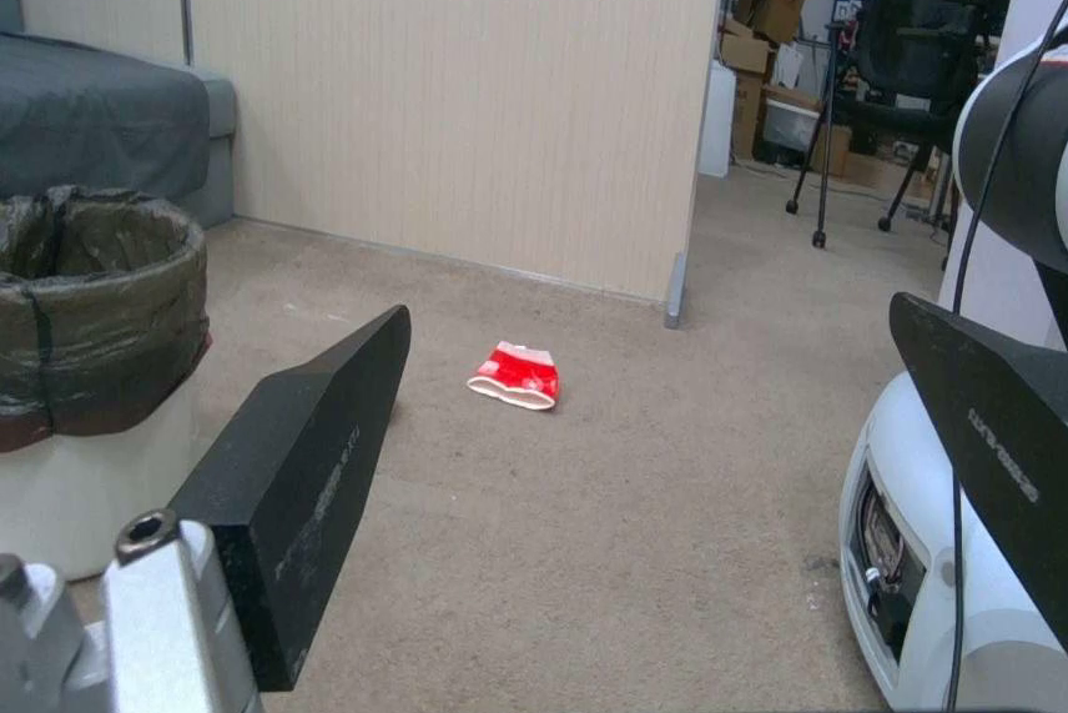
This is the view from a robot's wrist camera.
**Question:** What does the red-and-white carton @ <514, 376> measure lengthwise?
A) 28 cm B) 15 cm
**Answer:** B

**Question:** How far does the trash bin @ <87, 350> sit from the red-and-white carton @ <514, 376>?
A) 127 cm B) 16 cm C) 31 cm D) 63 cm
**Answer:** D

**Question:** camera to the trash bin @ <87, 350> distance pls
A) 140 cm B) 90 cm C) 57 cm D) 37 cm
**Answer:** C

